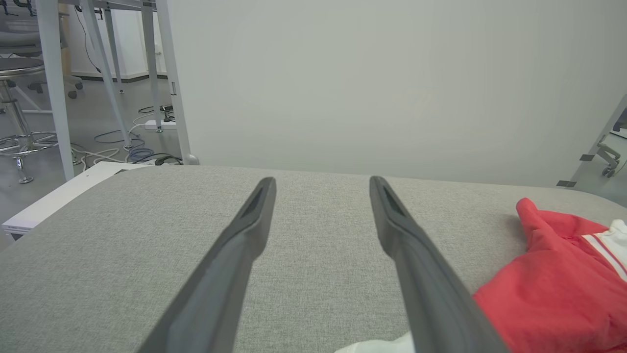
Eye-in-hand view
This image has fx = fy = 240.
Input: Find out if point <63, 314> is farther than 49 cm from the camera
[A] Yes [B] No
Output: [B] No
